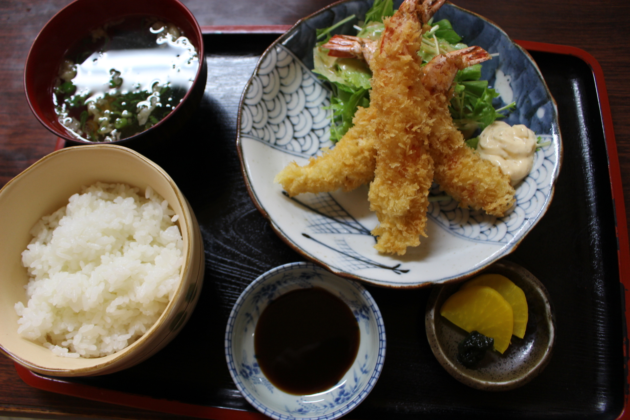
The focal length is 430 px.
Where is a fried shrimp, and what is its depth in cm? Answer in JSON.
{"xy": [452, 146], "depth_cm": 30.9}
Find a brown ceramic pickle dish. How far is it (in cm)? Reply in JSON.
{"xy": [518, 349], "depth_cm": 29.6}
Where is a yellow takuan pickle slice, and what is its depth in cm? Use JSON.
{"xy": [481, 313], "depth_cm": 29.0}
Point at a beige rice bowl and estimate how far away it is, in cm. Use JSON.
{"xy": [101, 271], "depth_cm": 26.3}
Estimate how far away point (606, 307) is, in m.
0.310
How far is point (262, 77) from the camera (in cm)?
33.3
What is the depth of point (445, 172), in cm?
31.1
